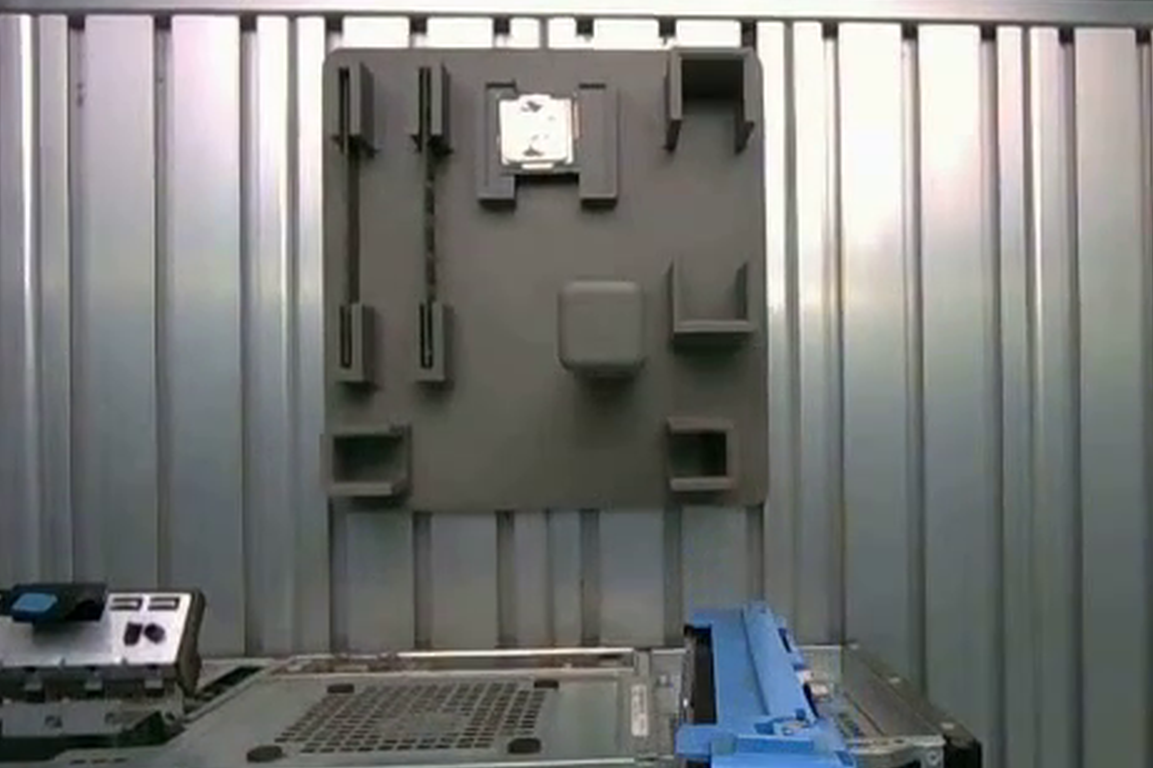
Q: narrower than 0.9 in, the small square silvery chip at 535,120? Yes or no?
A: no
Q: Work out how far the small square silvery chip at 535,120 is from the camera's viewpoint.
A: 0.451 m or so.
